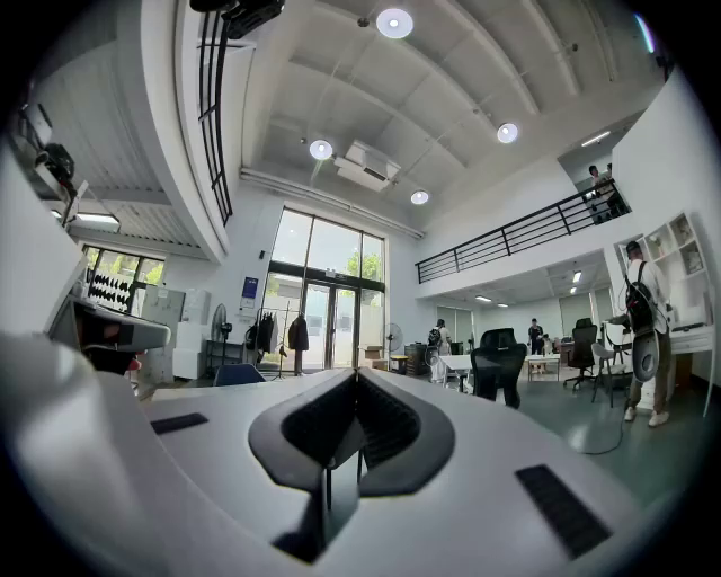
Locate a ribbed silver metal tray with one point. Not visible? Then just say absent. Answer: absent
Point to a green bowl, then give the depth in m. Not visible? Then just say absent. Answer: absent
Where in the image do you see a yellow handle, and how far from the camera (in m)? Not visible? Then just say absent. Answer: absent
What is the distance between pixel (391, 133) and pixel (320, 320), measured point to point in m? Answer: 5.61m
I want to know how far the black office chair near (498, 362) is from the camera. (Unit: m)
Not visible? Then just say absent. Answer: 1.18m
